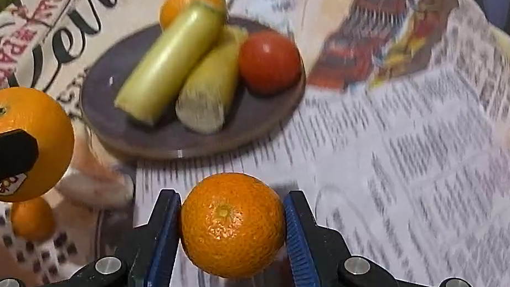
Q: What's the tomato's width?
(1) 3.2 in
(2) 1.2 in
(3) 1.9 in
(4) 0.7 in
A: (3) 1.9 in
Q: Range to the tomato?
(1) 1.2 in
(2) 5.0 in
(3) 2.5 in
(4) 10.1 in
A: (4) 10.1 in
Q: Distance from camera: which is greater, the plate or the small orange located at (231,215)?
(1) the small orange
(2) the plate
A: (2) the plate
